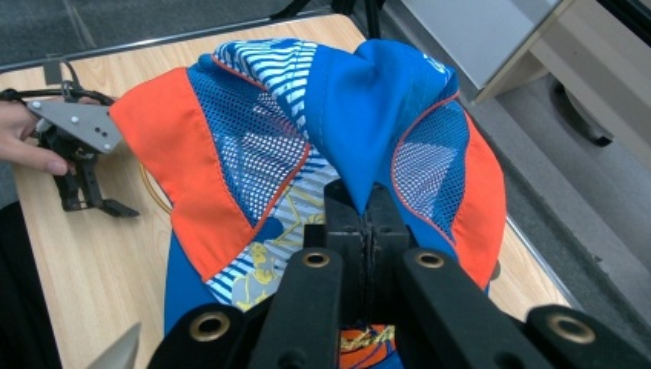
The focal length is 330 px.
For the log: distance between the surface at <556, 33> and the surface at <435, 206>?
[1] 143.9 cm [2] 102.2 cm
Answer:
[1] 143.9 cm
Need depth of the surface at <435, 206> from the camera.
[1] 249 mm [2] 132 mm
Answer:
[2] 132 mm
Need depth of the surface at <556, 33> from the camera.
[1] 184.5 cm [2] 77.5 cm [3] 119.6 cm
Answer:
[3] 119.6 cm
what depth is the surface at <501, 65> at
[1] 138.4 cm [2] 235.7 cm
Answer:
[1] 138.4 cm
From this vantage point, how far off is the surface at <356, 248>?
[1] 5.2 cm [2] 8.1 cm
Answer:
[2] 8.1 cm
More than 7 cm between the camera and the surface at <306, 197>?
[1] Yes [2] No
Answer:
[1] Yes
